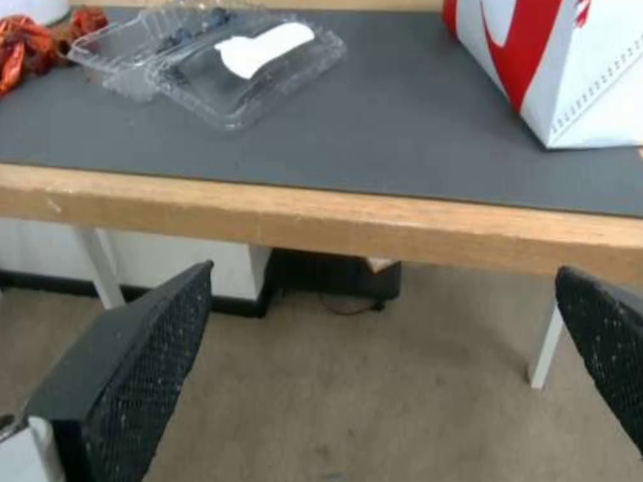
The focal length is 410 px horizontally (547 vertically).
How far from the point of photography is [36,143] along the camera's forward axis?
0.362m

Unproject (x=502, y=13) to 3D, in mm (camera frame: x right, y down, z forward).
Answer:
(151, -143, 338)

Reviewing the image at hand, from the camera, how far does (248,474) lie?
1.052 meters

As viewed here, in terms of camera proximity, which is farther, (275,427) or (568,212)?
(275,427)

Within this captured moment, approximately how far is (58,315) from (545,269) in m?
1.623

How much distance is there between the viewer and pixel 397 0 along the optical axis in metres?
0.659

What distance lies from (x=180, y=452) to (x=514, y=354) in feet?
3.205

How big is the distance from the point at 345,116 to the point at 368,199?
10.8 centimetres

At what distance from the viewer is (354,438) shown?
1.090 m

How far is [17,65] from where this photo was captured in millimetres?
452

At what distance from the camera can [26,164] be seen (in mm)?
339

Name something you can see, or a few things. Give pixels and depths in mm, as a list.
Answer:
- lid (266, 48): 410 mm

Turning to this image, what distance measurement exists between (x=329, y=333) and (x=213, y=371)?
0.362 m

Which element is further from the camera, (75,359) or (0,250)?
(0,250)

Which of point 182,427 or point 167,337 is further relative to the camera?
point 182,427

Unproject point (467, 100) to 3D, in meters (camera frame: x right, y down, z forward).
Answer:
(0.133, -0.096, 0.370)

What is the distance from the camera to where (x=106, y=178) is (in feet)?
1.033

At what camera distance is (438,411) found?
1.116 metres
